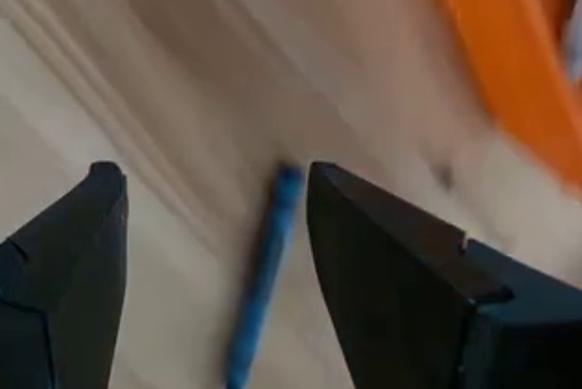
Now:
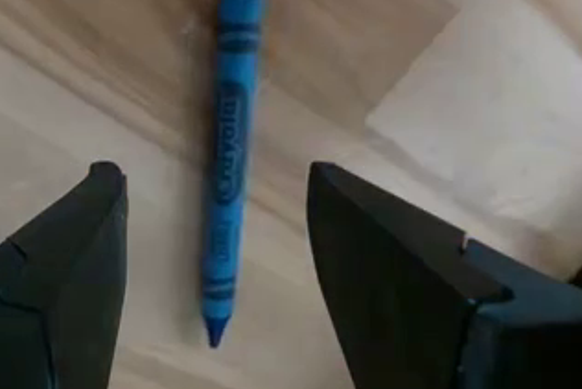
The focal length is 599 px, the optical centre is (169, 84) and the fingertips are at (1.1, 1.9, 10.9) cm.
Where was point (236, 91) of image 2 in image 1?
[277, 233]
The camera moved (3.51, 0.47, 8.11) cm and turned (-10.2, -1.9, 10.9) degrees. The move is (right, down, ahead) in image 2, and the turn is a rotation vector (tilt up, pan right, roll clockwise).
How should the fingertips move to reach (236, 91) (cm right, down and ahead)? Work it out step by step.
Match in image 1: (277, 233)
Lens distortion: small
With the camera's turn undone = (277, 233) rotated by (10.2, 1.9, -10.9) degrees = (310, 100)
Disparity in x = 310 − 236 = 74 px
Pixels from centre = 310 − 169 = 141 px
Depth = (focal length × move right − pixels from centre × move ahead) / disparity = (599 × 3.51 − 141 × 8.11) / 74 = (2102.49 − 1143.51) / 74 = 958.98 / 74 = 13.0 cm
Right of the camera = (x − centre x) × depth / focal length = (236 − 169) × 13.0 / 599 = 1.5 cm
Down from the camera = (y − centre y) × depth / focal length = (91 − 84) × 13.0 / 599 = 0.2 cm
From the fingertips = (right, down, depth) − fingertips = (1.5, 0.2, 13.0) − (1.1, 1.9, 10.9) = (0.4, -1.7, 2.1) cm
Would closing now pinch that exact spot? no
